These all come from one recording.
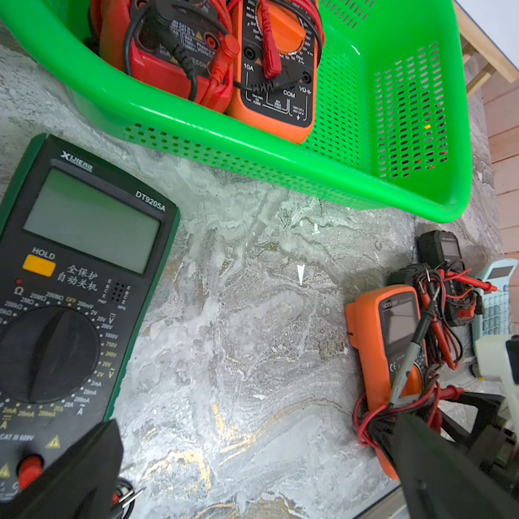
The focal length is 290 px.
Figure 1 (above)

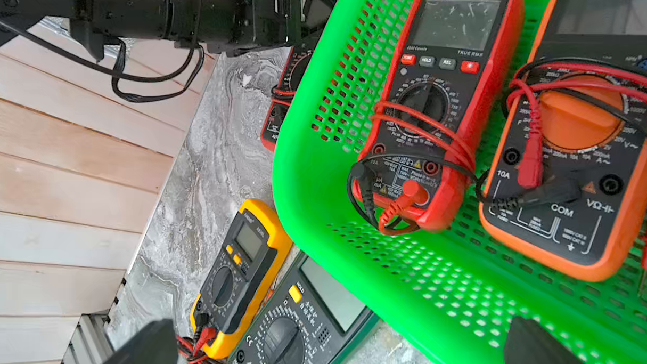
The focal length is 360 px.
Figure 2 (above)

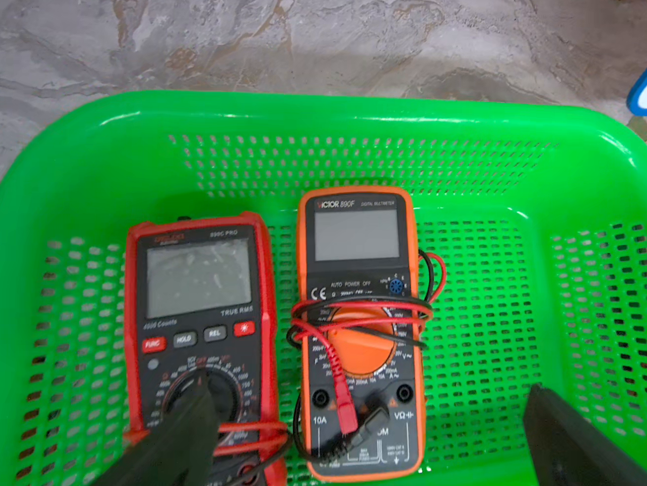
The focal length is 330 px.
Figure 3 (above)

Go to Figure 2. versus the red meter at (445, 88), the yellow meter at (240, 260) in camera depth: farther
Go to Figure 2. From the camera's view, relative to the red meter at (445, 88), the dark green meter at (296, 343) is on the left.
